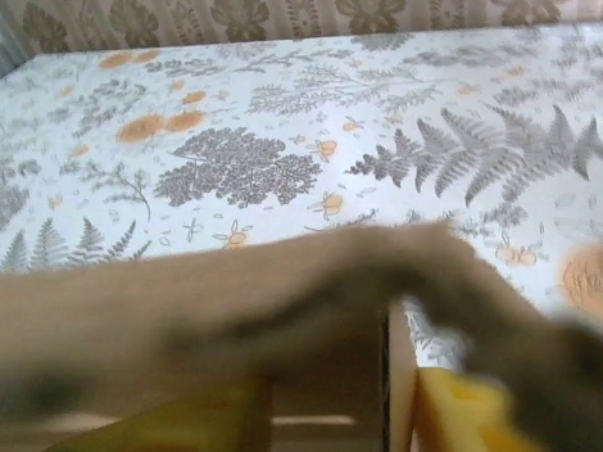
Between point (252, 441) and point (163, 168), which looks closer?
point (252, 441)

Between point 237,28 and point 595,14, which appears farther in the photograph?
point 237,28

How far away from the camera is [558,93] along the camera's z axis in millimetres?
327

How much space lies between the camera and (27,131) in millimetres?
483

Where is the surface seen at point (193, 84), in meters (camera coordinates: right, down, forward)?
(-0.101, -0.133, 0.472)

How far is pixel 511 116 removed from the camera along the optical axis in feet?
1.057

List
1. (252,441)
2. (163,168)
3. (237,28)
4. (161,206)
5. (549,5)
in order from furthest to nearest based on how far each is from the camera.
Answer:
(237,28) → (549,5) → (163,168) → (161,206) → (252,441)

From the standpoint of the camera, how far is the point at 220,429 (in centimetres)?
7.2

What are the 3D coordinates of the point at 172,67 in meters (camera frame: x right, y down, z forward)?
(-0.131, -0.161, 0.511)

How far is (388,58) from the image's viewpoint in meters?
0.419

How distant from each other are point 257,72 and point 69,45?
320 millimetres

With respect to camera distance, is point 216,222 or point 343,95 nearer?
point 216,222

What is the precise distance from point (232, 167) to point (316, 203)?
81mm

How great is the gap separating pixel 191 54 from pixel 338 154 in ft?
0.884

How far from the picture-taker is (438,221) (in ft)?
0.889

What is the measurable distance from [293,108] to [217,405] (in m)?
0.340

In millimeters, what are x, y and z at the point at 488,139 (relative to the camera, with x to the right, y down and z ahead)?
(119, -55, 311)

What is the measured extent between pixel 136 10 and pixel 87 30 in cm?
8.7

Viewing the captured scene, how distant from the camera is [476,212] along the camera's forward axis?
0.881ft

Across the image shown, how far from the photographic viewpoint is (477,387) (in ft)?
0.266

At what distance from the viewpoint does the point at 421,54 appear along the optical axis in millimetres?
411

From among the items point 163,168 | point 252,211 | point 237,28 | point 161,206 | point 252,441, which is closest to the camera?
point 252,441

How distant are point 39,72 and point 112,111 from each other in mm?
198
